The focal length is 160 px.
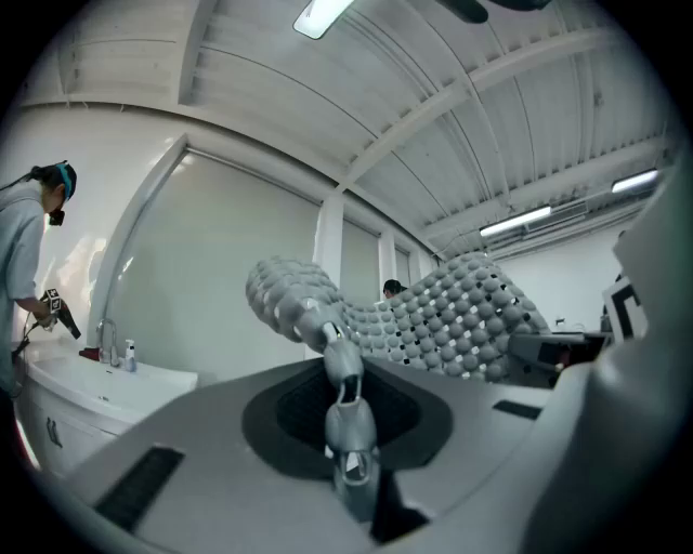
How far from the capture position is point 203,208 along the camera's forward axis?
37.98 inches

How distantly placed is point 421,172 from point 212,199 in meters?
2.138

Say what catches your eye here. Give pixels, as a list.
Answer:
- mat (455, 319)

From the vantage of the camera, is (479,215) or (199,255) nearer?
(199,255)

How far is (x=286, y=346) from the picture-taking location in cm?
119.9

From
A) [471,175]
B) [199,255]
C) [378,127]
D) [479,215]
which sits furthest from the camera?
[479,215]

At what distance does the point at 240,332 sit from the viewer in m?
1.009

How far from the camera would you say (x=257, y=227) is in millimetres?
1244

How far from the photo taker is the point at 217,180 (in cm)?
105.4

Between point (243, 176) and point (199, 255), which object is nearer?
point (199, 255)

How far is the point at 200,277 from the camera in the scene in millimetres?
902

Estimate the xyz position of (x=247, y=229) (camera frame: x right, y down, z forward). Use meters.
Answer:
(-0.832, -0.387, 1.184)

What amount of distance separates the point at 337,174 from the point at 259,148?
807mm

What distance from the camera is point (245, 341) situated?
1.013 meters

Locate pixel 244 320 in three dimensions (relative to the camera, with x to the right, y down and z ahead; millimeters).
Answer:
(-758, 321, 1042)

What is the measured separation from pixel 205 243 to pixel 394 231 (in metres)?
2.243

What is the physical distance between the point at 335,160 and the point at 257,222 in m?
1.056

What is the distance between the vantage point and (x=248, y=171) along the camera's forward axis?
4.058 ft
